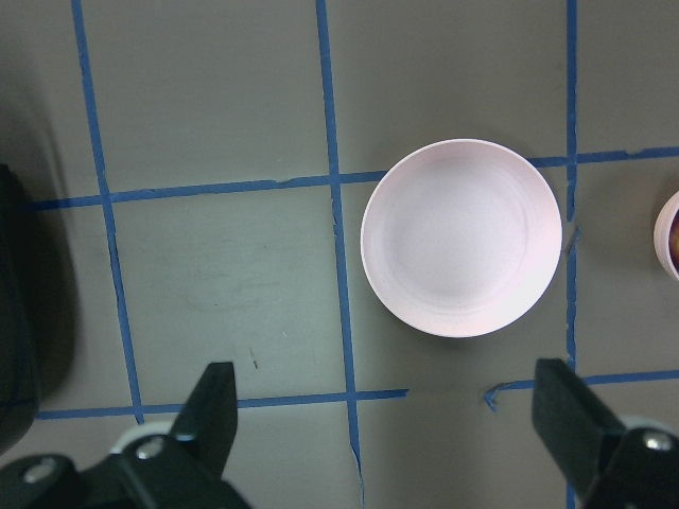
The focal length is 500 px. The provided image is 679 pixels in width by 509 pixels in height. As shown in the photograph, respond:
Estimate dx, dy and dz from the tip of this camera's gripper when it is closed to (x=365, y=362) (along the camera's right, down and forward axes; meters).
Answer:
(0.007, 0.080, 0.378)

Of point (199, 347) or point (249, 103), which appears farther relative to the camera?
point (199, 347)

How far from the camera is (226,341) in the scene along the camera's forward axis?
21.09 inches

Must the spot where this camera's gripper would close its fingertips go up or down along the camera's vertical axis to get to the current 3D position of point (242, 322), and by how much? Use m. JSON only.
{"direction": "down", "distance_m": 0.037}

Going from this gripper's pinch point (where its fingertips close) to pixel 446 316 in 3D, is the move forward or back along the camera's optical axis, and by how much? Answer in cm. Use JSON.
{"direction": "forward", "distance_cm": 35.4}

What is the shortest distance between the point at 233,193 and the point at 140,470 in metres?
0.436

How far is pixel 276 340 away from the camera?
0.535 metres

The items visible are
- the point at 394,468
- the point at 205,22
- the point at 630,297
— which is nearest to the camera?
the point at 205,22

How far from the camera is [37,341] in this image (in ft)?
1.763

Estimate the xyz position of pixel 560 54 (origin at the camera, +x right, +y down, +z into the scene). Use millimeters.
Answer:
(207, -193, 482)

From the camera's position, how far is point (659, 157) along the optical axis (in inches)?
19.58

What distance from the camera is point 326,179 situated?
50.5cm

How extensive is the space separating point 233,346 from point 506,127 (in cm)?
36.3

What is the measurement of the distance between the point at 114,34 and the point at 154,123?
0.302 ft

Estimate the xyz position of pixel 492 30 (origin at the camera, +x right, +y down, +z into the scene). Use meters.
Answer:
(0.140, -0.215, 0.479)

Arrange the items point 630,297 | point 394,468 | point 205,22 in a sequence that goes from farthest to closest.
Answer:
1. point 394,468
2. point 630,297
3. point 205,22

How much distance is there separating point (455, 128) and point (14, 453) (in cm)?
60.6

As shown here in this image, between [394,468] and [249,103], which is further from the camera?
[394,468]

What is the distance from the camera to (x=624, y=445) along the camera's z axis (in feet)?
0.317

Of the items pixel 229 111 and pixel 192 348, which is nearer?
pixel 229 111

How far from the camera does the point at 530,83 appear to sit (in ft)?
1.597

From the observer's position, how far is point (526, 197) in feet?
1.616

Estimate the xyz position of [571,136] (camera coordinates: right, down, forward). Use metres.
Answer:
(0.223, -0.117, 0.495)

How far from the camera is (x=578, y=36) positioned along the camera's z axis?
47.9 cm

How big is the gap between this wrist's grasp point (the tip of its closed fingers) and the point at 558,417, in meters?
0.054

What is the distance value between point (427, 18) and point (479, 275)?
10.18 inches

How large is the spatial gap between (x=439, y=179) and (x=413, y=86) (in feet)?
0.313
